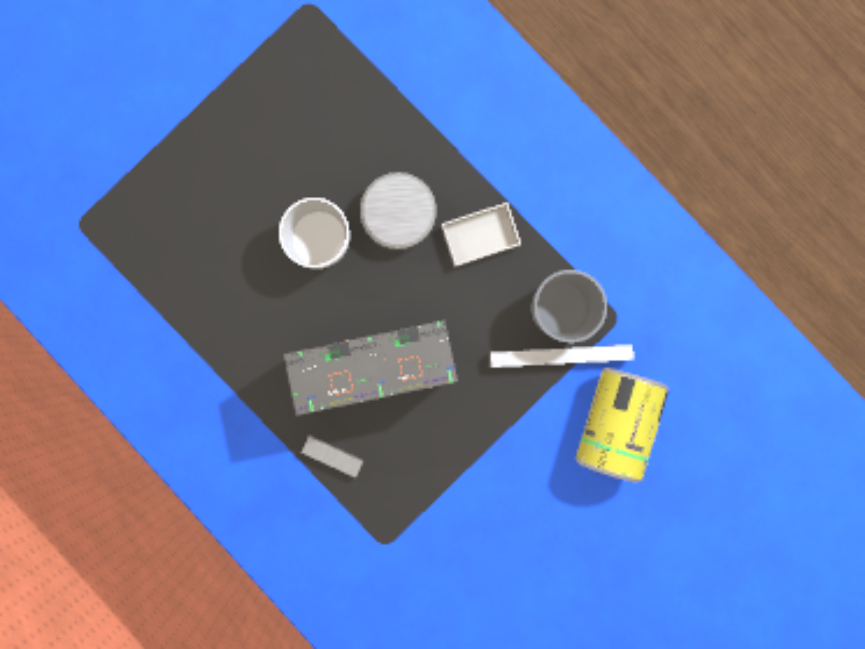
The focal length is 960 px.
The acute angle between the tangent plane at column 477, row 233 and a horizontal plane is 0 degrees.
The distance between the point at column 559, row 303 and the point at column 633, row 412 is 0.15 m.
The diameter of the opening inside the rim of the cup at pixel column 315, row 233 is 0.07 m.
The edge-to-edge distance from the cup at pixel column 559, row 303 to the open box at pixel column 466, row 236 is 0.05 m.
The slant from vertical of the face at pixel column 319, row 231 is 90 degrees.
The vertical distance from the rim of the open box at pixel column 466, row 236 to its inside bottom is 0.02 m.
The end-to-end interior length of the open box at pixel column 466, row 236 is 0.07 m.
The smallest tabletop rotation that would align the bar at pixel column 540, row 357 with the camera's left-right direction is 3 degrees.
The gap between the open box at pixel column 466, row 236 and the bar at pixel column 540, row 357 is 0.10 m.
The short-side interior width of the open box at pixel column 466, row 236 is 0.05 m.
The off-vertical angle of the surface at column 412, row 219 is 90 degrees.
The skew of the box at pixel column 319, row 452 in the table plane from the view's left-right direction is 25 degrees.
